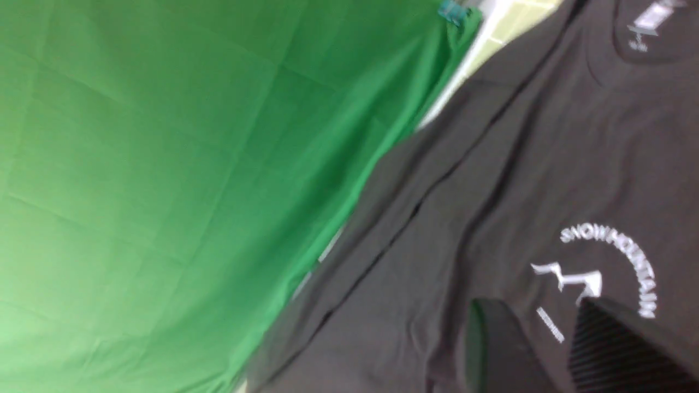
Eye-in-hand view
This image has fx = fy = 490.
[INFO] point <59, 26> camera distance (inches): 22.7
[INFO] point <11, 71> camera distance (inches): 23.5
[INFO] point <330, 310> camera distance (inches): 25.0
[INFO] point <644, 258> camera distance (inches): 11.3
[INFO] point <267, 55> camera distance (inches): 23.9
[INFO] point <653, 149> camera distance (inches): 12.4
